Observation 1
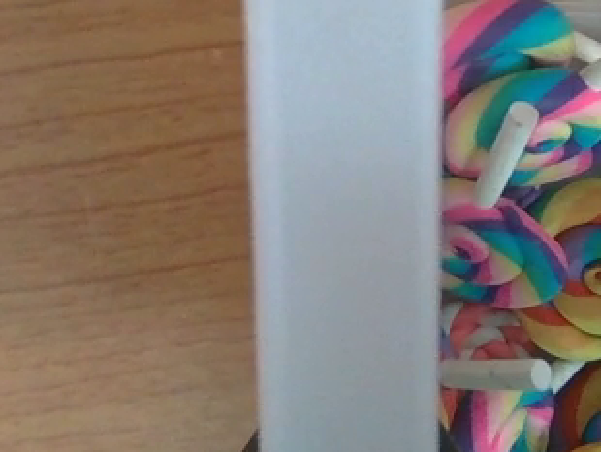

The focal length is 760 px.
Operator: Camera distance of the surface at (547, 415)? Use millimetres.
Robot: 118 mm
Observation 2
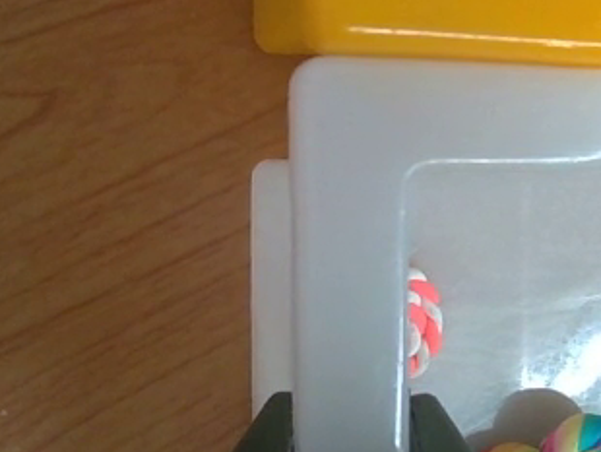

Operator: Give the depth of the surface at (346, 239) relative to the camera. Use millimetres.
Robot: 69 mm
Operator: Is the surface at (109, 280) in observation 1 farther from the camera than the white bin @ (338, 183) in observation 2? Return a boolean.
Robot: True
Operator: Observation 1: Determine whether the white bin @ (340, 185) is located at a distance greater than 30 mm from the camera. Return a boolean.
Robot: True
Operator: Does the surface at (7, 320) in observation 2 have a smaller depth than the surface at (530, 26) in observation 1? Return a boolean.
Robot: False
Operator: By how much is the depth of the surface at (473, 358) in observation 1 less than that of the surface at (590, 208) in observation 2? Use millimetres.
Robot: 39 mm
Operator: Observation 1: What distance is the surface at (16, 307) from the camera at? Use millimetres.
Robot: 126 mm
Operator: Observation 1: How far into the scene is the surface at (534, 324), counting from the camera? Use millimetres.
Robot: 116 mm
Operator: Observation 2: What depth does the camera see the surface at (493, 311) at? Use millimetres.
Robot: 152 mm
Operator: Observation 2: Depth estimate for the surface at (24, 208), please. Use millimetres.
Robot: 131 mm
